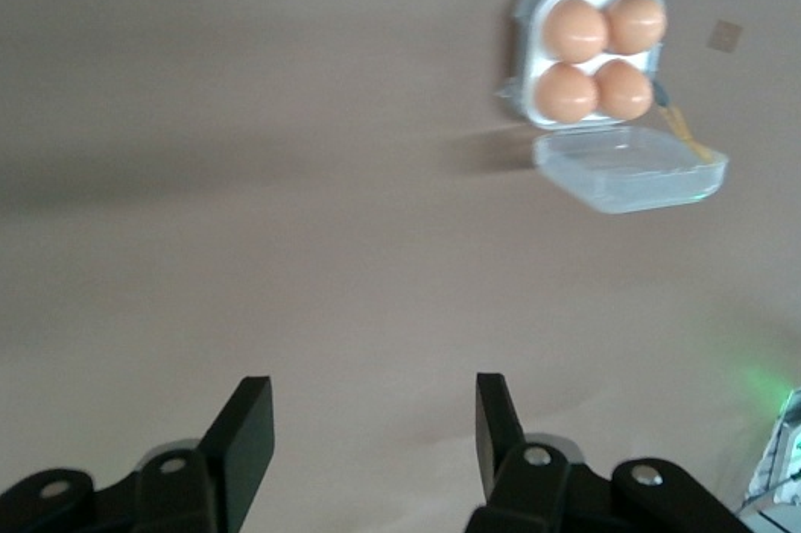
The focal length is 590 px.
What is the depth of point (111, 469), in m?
0.49
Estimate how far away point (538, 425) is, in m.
0.64
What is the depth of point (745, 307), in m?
0.66
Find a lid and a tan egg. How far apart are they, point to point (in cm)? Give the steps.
Lid: at (611, 175), depth ~ 35.8 cm
Tan egg: at (564, 90), depth ~ 41.2 cm
Difference across the image ~ 6.2 cm
Depth difference = 41.2 - 35.8 = 5.4 cm
Distance = sqrt(difference across the image**2 + depth difference**2) = sqrt(6.2**2 + 5.4**2) = 8.2 cm
